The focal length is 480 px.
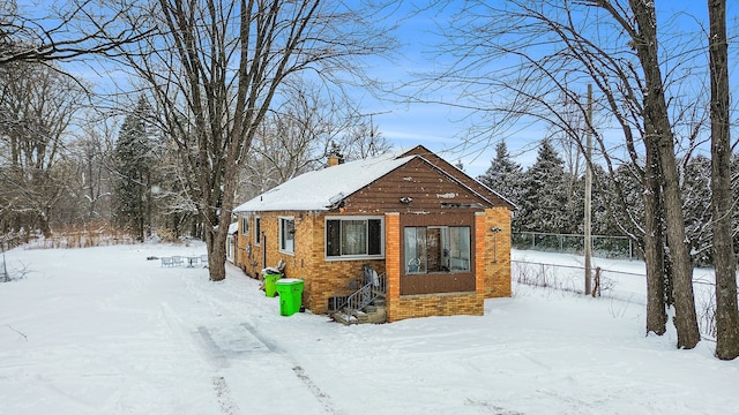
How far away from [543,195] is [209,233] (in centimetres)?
2518

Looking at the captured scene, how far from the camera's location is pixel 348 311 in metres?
11.7

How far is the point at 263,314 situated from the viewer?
40.2 feet

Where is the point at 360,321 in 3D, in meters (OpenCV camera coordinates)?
(-0.21, 2.72, 11.35)

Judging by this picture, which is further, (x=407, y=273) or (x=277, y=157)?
(x=277, y=157)

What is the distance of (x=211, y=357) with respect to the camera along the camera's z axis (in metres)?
8.46

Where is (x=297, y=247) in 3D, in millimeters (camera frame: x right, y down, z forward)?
(-2048, 1131, 13492)

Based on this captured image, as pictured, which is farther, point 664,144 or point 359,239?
point 359,239

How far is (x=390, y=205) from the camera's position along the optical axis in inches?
459

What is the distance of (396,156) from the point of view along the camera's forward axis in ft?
46.0

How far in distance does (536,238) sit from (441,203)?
2469 cm

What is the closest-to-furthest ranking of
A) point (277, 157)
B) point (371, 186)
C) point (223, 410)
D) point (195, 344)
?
1. point (223, 410)
2. point (195, 344)
3. point (371, 186)
4. point (277, 157)

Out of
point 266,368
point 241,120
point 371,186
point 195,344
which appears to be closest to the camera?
point 266,368

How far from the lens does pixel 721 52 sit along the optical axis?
7.57m

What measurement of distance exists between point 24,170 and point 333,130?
2397 cm

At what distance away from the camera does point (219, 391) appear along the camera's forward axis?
6789 mm

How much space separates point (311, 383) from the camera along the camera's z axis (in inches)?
281

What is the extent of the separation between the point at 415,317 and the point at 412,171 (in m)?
3.64

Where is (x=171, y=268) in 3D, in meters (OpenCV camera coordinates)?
(-9.37, 2.87, 22.50)

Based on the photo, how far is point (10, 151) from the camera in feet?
47.2

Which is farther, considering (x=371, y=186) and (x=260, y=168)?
(x=260, y=168)

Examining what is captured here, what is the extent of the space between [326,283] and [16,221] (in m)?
31.4

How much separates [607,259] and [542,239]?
6541mm
